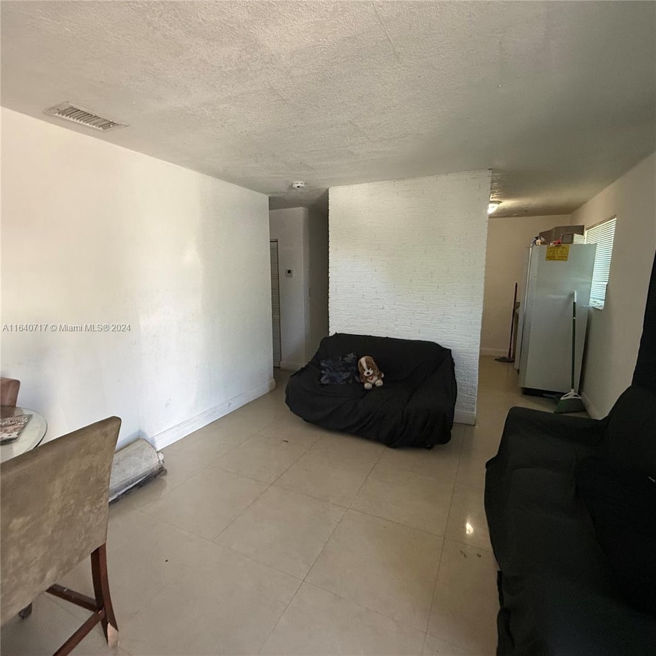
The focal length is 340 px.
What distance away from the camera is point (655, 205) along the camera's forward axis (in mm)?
2432

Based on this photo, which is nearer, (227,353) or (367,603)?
(367,603)

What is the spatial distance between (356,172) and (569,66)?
1859 mm

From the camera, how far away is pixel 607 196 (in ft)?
11.7

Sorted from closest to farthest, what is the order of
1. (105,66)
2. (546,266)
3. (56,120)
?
(105,66) → (56,120) → (546,266)

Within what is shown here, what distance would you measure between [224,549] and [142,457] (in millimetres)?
995

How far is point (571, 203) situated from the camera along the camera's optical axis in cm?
449

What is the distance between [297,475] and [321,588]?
0.94m

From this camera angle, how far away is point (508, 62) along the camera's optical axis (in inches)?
56.7

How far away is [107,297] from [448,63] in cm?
249

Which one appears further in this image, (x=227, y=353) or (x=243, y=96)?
(x=227, y=353)

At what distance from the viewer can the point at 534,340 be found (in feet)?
13.1

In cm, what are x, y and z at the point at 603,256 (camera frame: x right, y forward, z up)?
(295, 370, 77)

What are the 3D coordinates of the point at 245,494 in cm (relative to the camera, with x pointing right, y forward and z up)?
(-57, 235, -114)

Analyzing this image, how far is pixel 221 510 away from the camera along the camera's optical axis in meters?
2.19

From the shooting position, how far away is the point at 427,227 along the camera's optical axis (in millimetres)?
3367

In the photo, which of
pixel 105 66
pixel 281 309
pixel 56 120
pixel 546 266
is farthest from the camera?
pixel 281 309

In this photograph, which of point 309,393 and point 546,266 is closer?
point 309,393

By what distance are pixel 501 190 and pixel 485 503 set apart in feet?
10.4

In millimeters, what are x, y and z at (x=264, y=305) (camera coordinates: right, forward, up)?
(-758, 4137, 266)

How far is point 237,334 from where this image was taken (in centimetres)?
375

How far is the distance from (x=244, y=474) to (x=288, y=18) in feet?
8.58

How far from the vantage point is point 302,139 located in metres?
2.29
